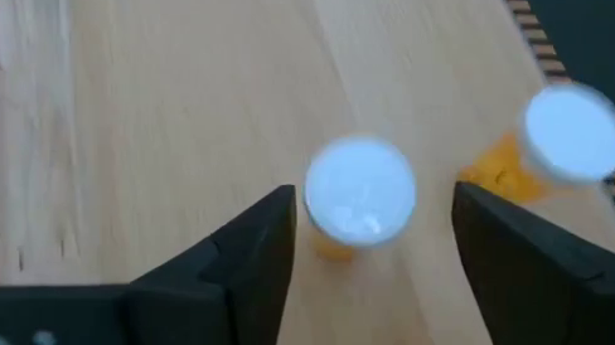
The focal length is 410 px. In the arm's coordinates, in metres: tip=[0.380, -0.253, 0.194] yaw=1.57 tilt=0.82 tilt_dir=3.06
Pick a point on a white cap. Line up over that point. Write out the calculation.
White cap: pixel (361, 180)
Going straight down, the gripper lands at: (375, 200)
Offset right in the picture ≈ -0.006 m
Offset up in the picture ≈ 0.000 m
Picture right, in the arm's axes = (cos(yaw), sin(yaw)) = (cos(1.57), sin(1.57)) = (0.001, 1.000)
Picture up, in the arm's axes = (-sin(yaw), cos(yaw)) = (-1.000, 0.001)
Move = offset right × picture right + offset up × picture up = -0.006 × (0.001, 1.000) + 0.000 × (-1.000, 0.001) = (0.000, -0.006) m
Goal = tip + move = (0.380, -0.253) + (0.000, -0.006) = (0.380, -0.259) m
Length of the move = √(0.000² + (-0.006)²) = 0.006 m
Already lined up (within 0.02 m)? 0.006 < 0.02, so yes
